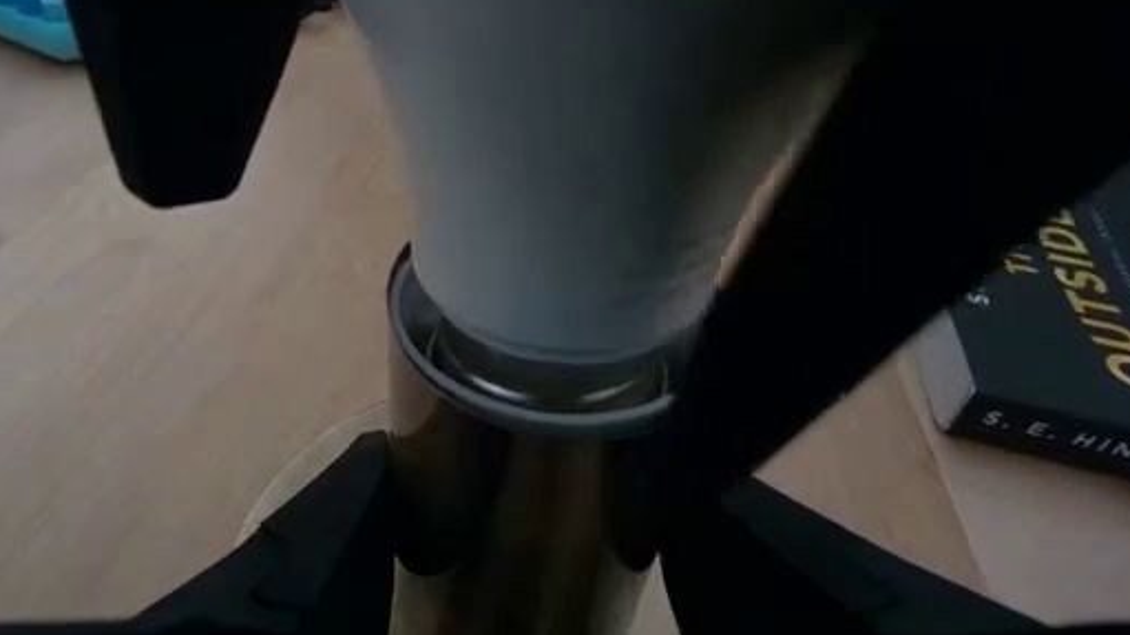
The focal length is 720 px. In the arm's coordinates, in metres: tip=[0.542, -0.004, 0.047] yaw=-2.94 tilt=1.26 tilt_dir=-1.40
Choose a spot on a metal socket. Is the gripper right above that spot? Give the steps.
Metal socket: at (511, 503)
Where the gripper would land: (486, 633)
Error right in the image ≈ -0.006 m (as if seen from straight overhead; perspective puts the point's pixel right of the landing spot)
Error up in the image ≈ -0.023 m (as if seen from straight overhead; perspective puts the point's pixel above the landing spot)
Image right, in the arm's axes = (cos(yaw), sin(yaw)) = (cos(-2.94), sin(-2.94)) = (-0.980, -0.200)
Image up, in the arm's axes = (-sin(yaw), cos(yaw)) = (0.200, -0.980)
Move = error right · image right + error up · image up = -0.006 · (-0.980, -0.200) + (-0.023) · (0.200, -0.980) = (0.001, 0.024) m
Target = tip + move = (0.542, -0.004) + (0.001, 0.024) = (0.543, 0.020) m
Length of the move = √(0.001² + 0.024²) = 0.024 m
Lined up (within 0.02 m)? 0.024 ≥ 0.02, so no
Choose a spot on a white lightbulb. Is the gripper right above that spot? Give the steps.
White lightbulb: at (565, 138)
Where the gripper would land: (486, 633)
Error right in the image ≈ -0.008 m (as if seen from straight overhead; perspective puts the point's pixel right of the landing spot)
Error up in the image ≈ -0.024 m (as if seen from straight overhead; perspective puts the point's pixel above the landing spot)
Image right, in the arm's axes = (cos(yaw), sin(yaw)) = (cos(-2.94), sin(-2.94)) = (-0.980, -0.200)
Image up, in the arm's axes = (-sin(yaw), cos(yaw)) = (0.200, -0.980)
Move = error right · image right + error up · image up = -0.008 · (-0.980, -0.200) + (-0.024) · (0.200, -0.980) = (0.003, 0.025) m
Target = tip + move = (0.542, -0.004) + (0.003, 0.025) = (0.545, 0.021) m
Length of the move = √(0.003² + 0.025²) = 0.025 m
Lined up (within 0.02 m)? 0.025 ≥ 0.02, so no
